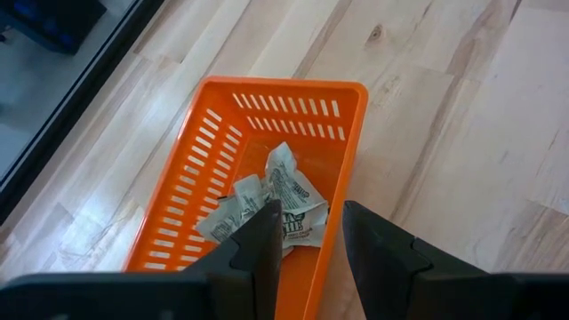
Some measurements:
what depth is the spot at (217, 188) at
a: 8.3 in
b: 4.7 in
a: 8.3 in
distance from camera to the orange slotted basket at (192, 178)?
a: 36.1 in
b: 16.5 in
c: 7.6 in
c: 7.6 in
What depth does the camera see the spot at (236, 174) at?
a: 15.9 in
b: 8.7 in
b: 8.7 in
If I'm looking through this camera, how far away is the spot at (21, 39)?
a: 45.2 in
b: 189.6 in
c: 22.0 in
d: 92.5 in
d: 92.5 in
Please verify whether the lens is less than 9 in from the spot at (69, 175).
a: No
b: Yes
a: No
